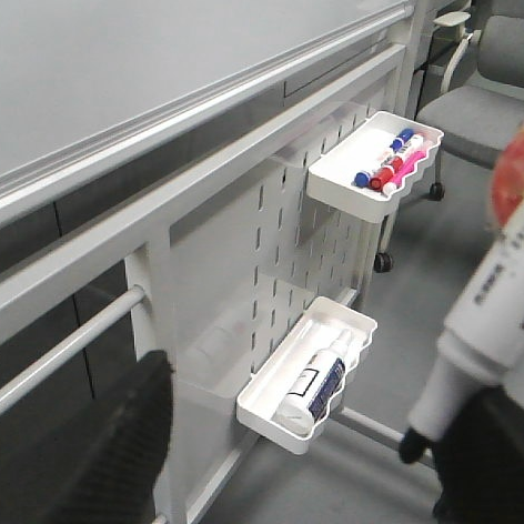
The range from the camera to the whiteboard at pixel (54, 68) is 229 mm.
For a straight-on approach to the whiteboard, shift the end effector 101 mm left and 56 mm up.
